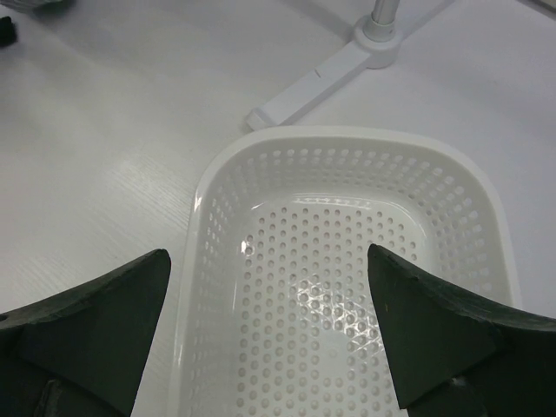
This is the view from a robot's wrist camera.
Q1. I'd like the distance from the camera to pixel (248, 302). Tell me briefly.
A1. The picture puts pixel (248, 302) at a depth of 31.1 cm.

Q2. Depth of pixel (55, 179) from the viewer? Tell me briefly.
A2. The picture puts pixel (55, 179) at a depth of 34.2 cm.

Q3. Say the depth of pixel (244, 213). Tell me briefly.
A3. Looking through the camera, pixel (244, 213) is about 33.0 cm away.

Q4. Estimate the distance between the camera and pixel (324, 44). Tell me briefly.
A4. In camera coordinates, pixel (324, 44) has a depth of 40.6 cm.

